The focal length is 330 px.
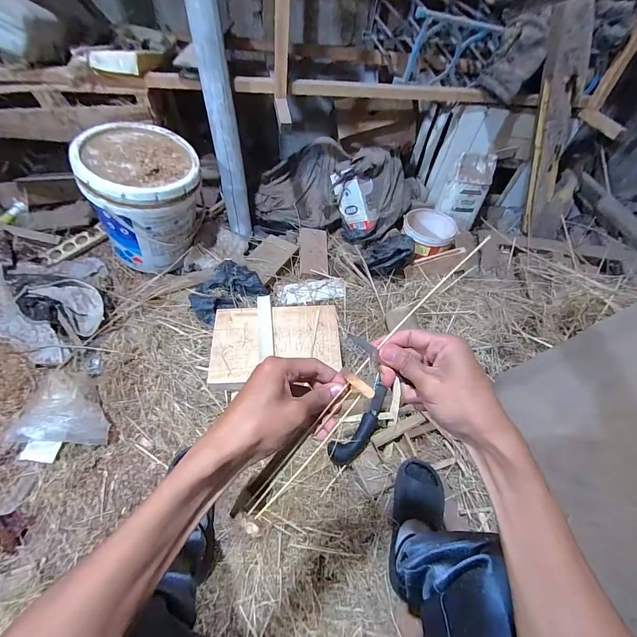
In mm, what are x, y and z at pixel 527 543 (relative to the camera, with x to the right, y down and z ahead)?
(155, 168, 244)

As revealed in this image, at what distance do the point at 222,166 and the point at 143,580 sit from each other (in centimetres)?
101.7

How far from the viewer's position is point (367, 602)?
0.635 meters

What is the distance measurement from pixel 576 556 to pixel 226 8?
157.8cm

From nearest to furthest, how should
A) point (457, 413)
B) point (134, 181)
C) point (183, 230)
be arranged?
point (457, 413), point (134, 181), point (183, 230)

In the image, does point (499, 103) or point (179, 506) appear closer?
point (179, 506)

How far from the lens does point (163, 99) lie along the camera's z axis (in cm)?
109.9

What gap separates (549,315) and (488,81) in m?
0.726

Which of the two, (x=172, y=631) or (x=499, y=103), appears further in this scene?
(x=499, y=103)

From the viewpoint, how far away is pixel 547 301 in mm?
998

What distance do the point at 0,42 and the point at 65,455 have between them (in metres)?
0.966

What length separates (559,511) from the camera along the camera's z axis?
24.6 centimetres

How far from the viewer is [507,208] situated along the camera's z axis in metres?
1.395

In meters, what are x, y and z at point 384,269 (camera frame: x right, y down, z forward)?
(0.208, -0.154, 1.035)

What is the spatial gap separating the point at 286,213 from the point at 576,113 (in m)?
1.047

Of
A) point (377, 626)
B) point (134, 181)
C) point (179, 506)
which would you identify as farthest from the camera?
point (134, 181)

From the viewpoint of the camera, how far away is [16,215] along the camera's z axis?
3.434 ft

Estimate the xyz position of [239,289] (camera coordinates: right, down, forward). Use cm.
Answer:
(-24.5, -9.1, 101.6)

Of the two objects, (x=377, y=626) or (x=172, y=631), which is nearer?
(x=172, y=631)

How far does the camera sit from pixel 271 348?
732 mm

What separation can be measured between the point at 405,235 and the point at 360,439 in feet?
2.170

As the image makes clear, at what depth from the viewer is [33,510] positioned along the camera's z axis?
66.3 centimetres

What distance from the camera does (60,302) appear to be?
0.874m
